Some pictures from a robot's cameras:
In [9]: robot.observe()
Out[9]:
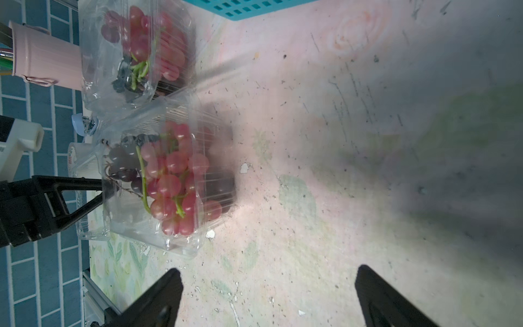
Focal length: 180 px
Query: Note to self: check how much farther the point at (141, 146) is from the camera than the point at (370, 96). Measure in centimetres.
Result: 5 centimeters
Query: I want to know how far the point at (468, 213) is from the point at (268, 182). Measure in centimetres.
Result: 14 centimeters
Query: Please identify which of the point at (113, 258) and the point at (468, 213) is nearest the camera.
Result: the point at (468, 213)
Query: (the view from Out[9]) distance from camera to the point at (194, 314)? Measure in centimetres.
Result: 25 centimeters
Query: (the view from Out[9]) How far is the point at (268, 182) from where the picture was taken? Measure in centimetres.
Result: 18 centimeters
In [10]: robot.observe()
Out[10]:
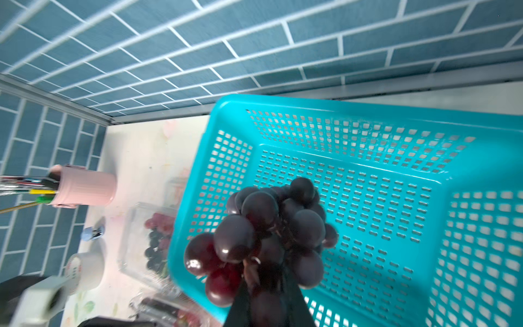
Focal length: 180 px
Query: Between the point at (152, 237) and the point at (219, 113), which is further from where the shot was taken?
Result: the point at (152, 237)
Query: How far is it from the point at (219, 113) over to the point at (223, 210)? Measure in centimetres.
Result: 15 centimeters
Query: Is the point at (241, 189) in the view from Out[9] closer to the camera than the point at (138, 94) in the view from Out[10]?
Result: yes
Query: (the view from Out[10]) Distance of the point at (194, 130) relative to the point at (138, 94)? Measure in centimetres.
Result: 17 centimeters
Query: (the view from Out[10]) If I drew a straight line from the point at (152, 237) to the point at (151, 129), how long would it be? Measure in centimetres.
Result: 30 centimeters
